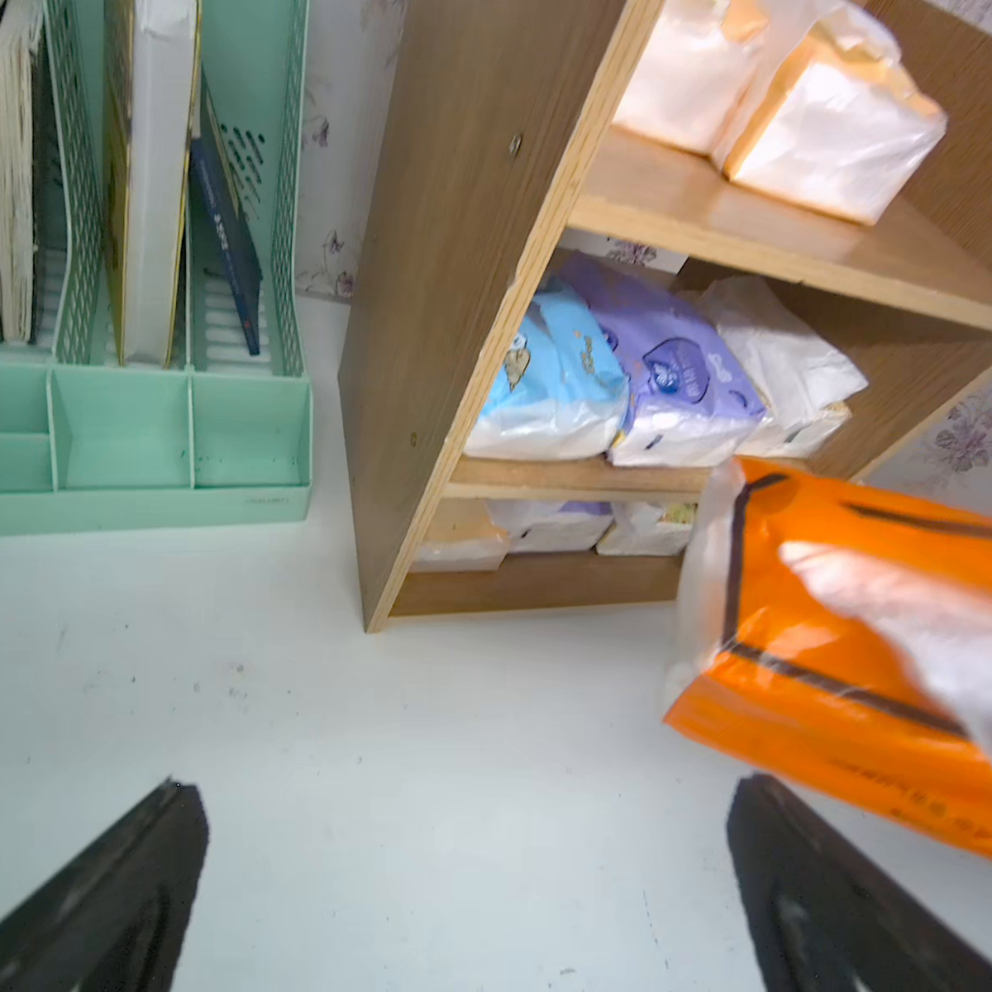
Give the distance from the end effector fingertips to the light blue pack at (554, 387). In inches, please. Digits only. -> 8.9
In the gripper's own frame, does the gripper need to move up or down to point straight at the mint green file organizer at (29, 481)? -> down
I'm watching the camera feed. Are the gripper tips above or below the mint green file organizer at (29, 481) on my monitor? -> below
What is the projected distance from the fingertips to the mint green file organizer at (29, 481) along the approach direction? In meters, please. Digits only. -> 0.277
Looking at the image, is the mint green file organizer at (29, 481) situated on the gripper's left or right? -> left
